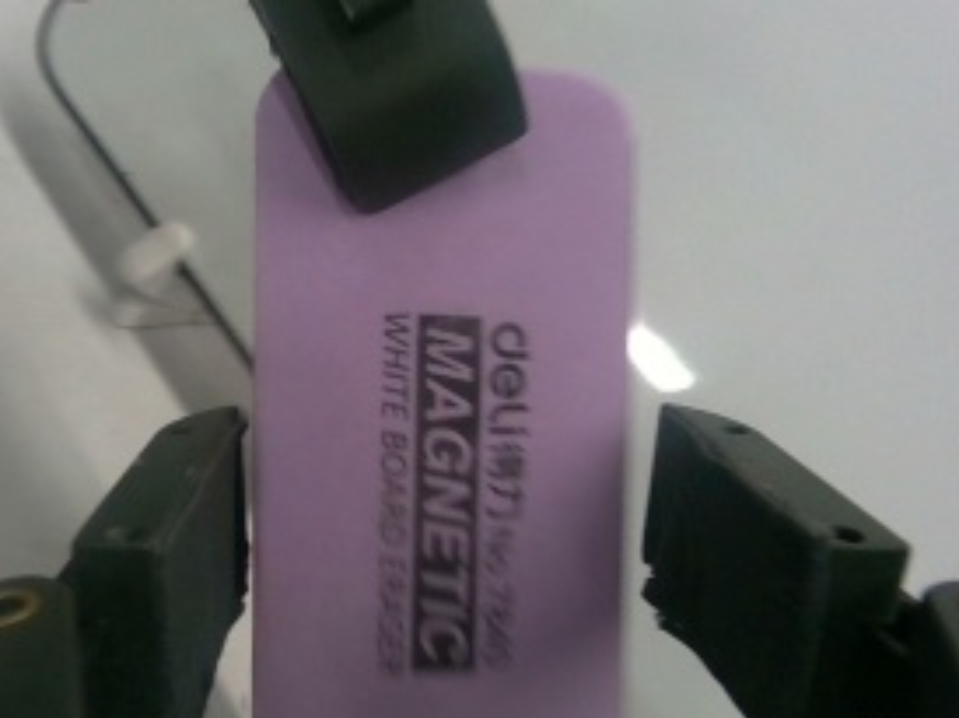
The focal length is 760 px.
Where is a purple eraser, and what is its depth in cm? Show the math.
Location: (439, 415)
Edge pixels: (257, 457), (624, 457)
Span in the image = 624 − 257 = 367 px
Actual span ≈ 4.3 cm
Distance = focal length × actual span / span in the image = 760 × 4.3 / 367 = 8.9 cm
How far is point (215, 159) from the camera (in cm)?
22.7
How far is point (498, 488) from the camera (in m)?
0.089
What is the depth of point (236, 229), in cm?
21.8
